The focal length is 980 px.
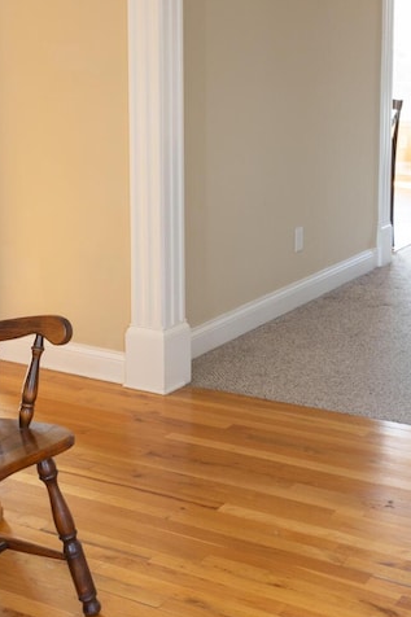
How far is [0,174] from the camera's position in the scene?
426 cm

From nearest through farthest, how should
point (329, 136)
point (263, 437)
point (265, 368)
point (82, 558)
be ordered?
point (82, 558) → point (263, 437) → point (265, 368) → point (329, 136)

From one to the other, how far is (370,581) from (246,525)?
44 centimetres

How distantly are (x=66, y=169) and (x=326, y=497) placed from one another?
178cm

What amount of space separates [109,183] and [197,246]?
55 centimetres

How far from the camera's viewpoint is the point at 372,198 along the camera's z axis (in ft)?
19.8

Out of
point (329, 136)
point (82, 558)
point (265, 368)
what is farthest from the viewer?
point (329, 136)

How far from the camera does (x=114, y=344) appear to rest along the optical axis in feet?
13.6

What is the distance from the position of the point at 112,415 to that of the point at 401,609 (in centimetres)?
156

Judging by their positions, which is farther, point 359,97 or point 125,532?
point 359,97

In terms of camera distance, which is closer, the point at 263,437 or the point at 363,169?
the point at 263,437

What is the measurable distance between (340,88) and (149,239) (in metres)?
2.06

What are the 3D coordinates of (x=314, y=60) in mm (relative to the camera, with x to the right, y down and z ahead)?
(576, -1313, 5083)

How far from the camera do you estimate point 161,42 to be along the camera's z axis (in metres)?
3.66

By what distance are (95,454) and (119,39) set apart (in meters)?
1.59

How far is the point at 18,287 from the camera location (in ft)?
14.2

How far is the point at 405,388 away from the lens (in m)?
4.05

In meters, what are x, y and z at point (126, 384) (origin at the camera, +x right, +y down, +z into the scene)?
(-0.32, 0.30, 4.09)

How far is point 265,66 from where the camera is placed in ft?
15.2

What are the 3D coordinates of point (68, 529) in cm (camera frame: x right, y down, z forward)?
(-33, 53, 247)

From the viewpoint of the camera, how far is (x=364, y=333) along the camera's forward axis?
4768 millimetres

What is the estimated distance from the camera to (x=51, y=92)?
403cm

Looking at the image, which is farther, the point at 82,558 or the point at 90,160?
the point at 90,160
